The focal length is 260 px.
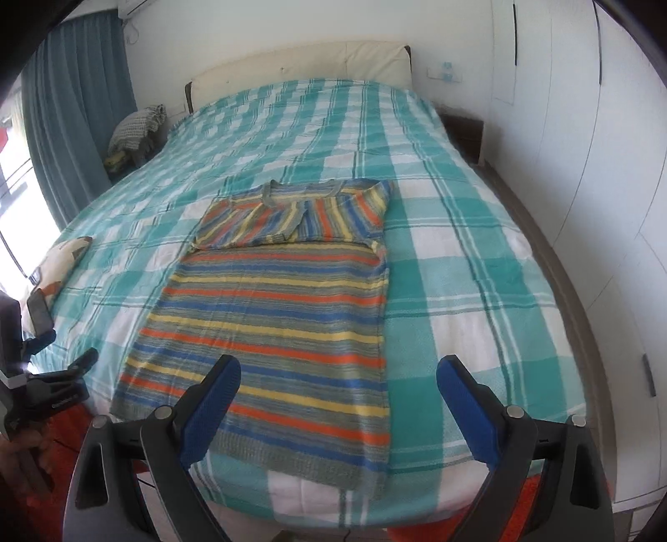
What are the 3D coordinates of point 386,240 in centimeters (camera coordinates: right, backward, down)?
(7.7, -39.7, -7.2)

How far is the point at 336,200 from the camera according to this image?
0.481 m

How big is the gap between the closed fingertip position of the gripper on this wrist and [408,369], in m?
0.156

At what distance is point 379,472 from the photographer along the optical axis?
18.6 centimetres

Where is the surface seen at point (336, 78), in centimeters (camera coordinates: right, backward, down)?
(-0.7, -124.4, -132.6)

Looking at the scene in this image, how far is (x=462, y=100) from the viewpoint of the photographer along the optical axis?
136.8cm

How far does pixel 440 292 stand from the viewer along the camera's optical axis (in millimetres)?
316

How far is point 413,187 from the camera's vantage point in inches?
19.23

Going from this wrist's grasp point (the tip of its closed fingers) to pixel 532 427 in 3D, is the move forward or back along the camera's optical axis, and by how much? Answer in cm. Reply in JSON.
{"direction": "back", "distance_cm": 7.6}

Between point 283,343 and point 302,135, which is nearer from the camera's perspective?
point 283,343

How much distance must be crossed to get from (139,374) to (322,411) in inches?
10.34

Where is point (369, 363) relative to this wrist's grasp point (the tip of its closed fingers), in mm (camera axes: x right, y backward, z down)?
(33, -130, 44)

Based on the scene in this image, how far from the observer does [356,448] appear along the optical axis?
21.0cm

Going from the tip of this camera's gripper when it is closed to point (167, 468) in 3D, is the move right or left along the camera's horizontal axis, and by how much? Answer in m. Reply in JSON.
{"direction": "left", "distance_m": 0.044}

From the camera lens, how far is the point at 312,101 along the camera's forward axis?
117.0cm

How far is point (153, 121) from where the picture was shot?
58.87 inches

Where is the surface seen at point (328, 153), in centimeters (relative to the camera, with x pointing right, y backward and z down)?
(-2.5, -68.8, -39.2)

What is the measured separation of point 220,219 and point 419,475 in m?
0.554

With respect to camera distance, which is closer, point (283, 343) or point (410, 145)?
point (283, 343)

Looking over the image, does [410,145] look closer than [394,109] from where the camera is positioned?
Yes

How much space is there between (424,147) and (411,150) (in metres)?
0.065

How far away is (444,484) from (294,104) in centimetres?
162.3

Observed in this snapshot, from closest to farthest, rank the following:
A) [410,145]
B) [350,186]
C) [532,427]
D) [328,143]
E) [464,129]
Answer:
[532,427]
[350,186]
[410,145]
[328,143]
[464,129]

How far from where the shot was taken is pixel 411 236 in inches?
15.52

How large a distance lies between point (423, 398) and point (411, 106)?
146.7cm

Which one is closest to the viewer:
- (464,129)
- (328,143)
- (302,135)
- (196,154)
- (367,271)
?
(367,271)

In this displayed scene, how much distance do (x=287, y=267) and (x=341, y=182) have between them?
10.08 inches
